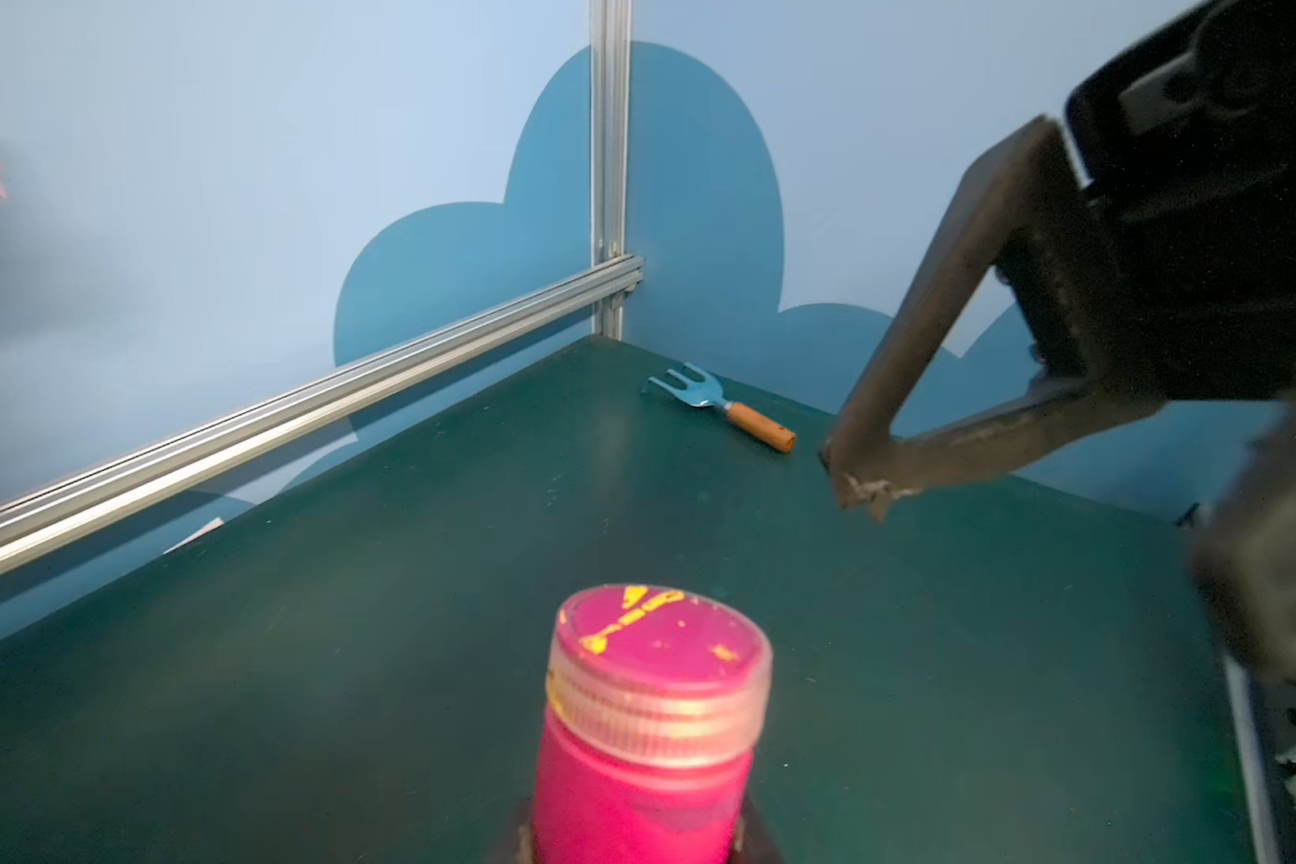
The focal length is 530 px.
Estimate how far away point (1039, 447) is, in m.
0.112
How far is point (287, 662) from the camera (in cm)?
35.5
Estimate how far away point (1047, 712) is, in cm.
35.6
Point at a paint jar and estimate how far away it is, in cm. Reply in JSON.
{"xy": [657, 685], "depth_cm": 7.2}
